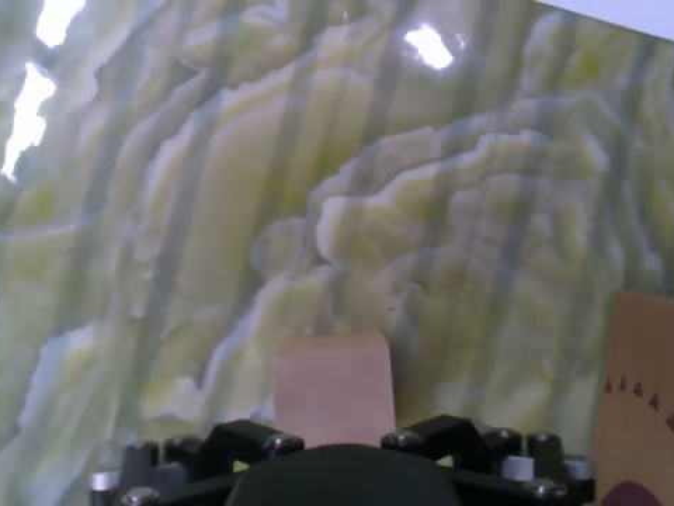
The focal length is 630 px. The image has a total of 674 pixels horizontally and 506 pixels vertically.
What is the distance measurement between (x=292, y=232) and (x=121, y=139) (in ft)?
0.298

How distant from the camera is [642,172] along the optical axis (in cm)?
30.3

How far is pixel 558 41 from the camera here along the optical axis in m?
0.302

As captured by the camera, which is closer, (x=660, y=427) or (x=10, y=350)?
(x=660, y=427)

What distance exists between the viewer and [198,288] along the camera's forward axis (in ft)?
0.989

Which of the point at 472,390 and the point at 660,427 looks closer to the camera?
the point at 660,427

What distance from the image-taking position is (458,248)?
11.90 inches

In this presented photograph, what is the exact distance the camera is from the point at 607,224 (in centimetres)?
30.3

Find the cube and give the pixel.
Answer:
(337, 388)

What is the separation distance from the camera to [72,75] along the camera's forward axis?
300 millimetres

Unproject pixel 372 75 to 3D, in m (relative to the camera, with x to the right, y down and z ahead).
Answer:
(0.017, -0.085, 0.302)

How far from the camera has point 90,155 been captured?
11.83 inches

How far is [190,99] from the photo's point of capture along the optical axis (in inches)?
11.84

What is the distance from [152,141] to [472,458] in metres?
0.217

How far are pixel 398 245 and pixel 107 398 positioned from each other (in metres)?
0.154

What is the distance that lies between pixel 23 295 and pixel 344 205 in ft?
0.509

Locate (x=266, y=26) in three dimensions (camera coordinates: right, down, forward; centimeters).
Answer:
(-3.3, -10.7, 30.1)
